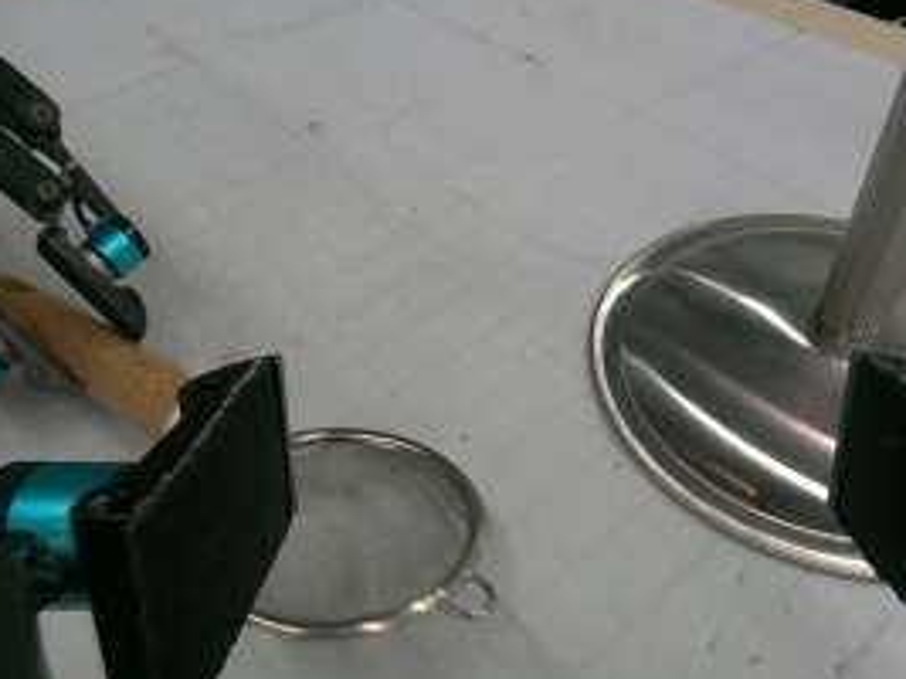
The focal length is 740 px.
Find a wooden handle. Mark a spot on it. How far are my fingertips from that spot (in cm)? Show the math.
Where the fingertips would meet: pixel (542, 412), depth ≈ 11.2 cm
Wooden handle: pixel (123, 371), depth ≈ 20.8 cm
Ahead = object depth - fingertip depth = 20.8 - 11.2 = 9.6 cm
Right of the fingertips ≈ -11.1 cm
Down from the fingertips ≈ -0.6 cm
Total distance = √(ahead² + right² + down²) = √(9.6² + (-11.1)² + (-0.6)²) = 14.7 cm
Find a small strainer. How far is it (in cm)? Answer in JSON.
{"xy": [378, 558], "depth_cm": 19.0}
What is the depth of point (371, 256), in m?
0.274
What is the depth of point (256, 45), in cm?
40.2
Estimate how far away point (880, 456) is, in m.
0.093
